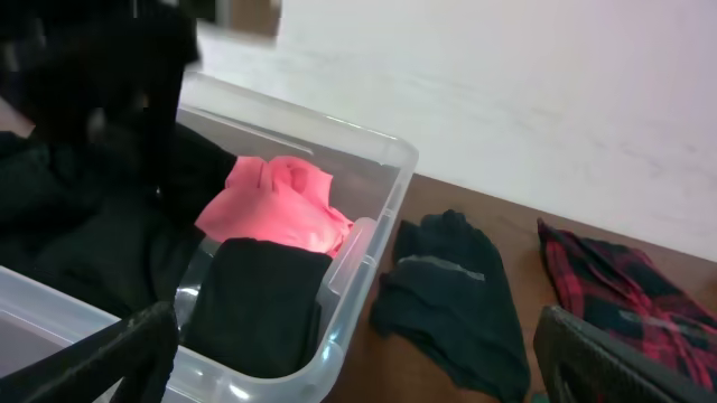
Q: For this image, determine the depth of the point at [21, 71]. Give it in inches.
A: 4 inches
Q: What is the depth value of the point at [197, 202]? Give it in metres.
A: 0.34 metres
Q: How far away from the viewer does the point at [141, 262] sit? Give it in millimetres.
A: 216 millimetres
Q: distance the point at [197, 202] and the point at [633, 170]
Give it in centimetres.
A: 62 centimetres
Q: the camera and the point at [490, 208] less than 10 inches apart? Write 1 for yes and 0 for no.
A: 0
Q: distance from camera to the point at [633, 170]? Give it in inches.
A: 22 inches
